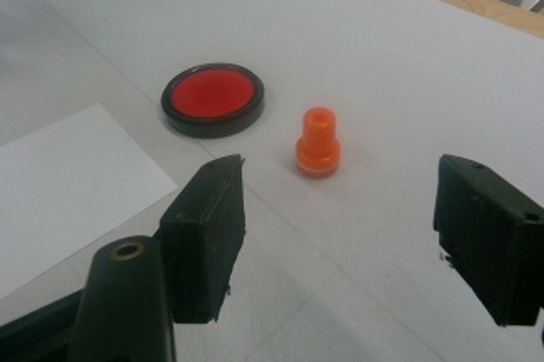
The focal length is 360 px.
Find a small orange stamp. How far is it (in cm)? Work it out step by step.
Pixel: (317, 142)
Edges: (318, 107), (318, 177)
Size in pixels = 177 - 107 = 70 px
Physical size: about 4.0 cm
Depth = focal length * physical size / size in pixels = 360 * 4.0 / 70 = 20.6 cm
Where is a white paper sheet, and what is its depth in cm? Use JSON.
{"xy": [30, 194], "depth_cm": 20.2}
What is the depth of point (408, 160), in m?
0.22
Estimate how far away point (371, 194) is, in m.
0.20
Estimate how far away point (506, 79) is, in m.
0.28
